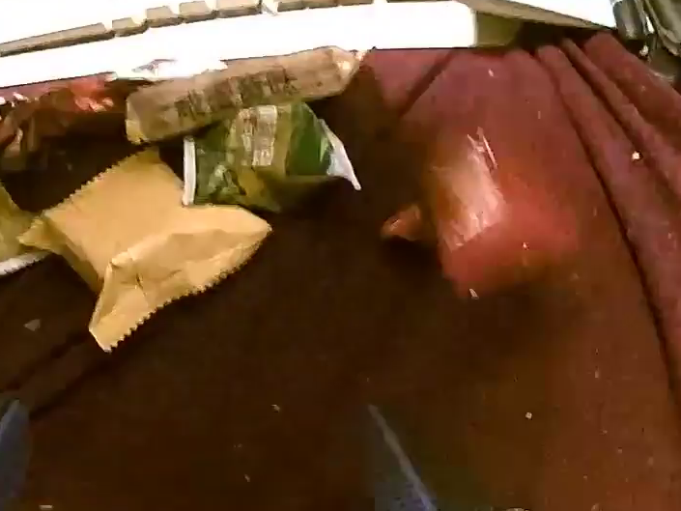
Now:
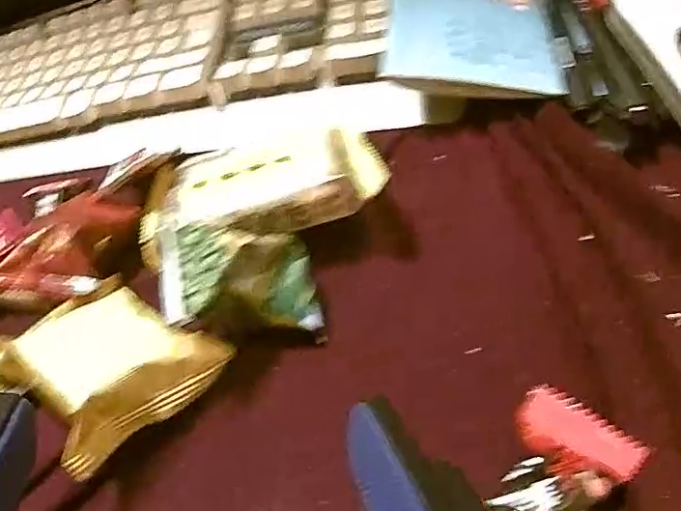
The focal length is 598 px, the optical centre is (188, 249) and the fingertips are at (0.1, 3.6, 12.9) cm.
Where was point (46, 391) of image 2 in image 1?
[70, 257]
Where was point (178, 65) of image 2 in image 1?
out of view
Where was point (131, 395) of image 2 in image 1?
[163, 263]
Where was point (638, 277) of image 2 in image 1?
out of view
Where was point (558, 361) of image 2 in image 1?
[606, 266]
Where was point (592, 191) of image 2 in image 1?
[642, 117]
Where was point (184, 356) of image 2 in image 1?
[219, 229]
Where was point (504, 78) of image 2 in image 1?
[559, 5]
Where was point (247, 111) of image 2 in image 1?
[300, 20]
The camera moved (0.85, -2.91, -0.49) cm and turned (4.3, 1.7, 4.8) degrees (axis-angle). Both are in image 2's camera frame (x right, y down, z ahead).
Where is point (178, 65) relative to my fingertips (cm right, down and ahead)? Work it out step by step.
Same point in image 1: out of view, so can't triangulate
Depth by eye ~ 34.2 cm
Right of the camera ~ -0.6 cm
Down from the camera ~ -10.9 cm
Offset = (right, down, depth) - fingertips = (-0.6, -10.9, 34.2) - (0.1, 3.6, 12.9) = (-0.7, -14.5, 21.3) cm
Is that point where the fingertips would close? no
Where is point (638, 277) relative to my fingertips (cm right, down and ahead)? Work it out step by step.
Same point in image 1: out of view, so can't triangulate
Depth by eye ~ 15.9 cm
Right of the camera ~ 15.1 cm
Down from the camera ~ 1.0 cm
Offset = (right, down, depth) - fingertips = (15.1, 1.0, 15.9) - (0.1, 3.6, 12.9) = (15.0, -2.6, 3.0) cm
Is that point where the fingertips would close? no
